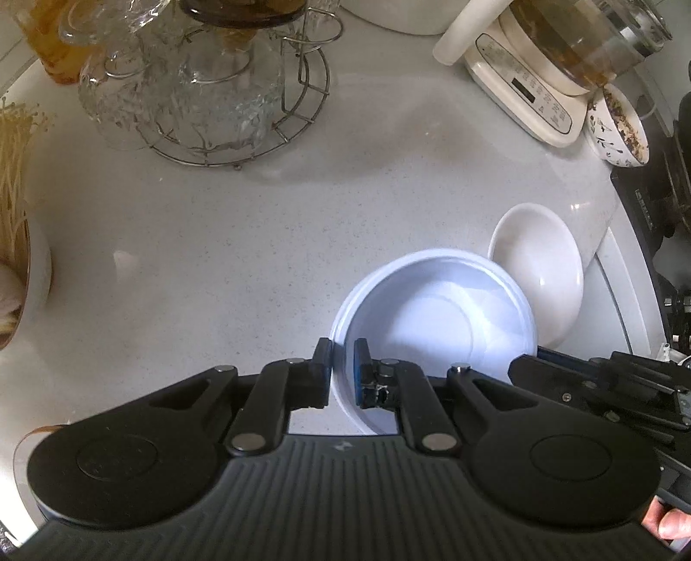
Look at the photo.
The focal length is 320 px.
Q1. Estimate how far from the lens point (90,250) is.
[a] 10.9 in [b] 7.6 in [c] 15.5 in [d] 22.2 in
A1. [b]

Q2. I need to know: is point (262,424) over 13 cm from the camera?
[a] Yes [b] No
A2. [b]

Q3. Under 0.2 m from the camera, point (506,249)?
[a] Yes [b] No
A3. [b]

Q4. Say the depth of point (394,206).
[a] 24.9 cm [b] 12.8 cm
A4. [a]

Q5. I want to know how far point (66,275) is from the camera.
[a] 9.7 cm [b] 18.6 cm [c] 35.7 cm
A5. [b]

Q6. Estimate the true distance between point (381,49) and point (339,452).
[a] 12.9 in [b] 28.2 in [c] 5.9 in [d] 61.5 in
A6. [a]

